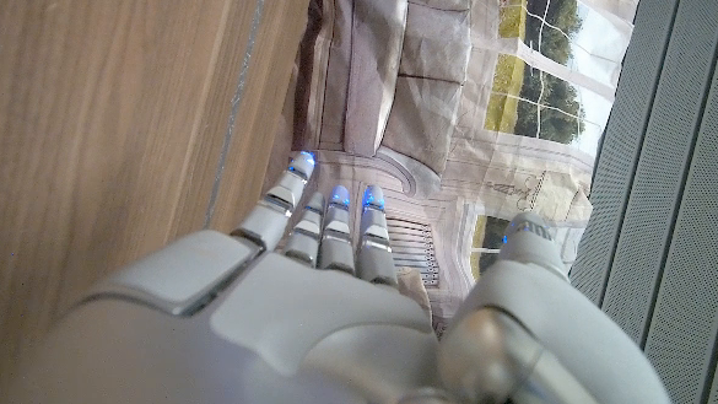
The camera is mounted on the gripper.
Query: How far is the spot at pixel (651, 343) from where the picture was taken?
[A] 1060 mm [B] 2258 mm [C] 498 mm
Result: A
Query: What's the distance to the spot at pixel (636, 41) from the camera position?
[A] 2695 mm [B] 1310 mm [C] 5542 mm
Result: B
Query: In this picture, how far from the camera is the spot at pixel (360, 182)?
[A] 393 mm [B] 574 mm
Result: B
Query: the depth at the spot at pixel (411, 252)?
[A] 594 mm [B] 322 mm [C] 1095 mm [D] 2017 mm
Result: A
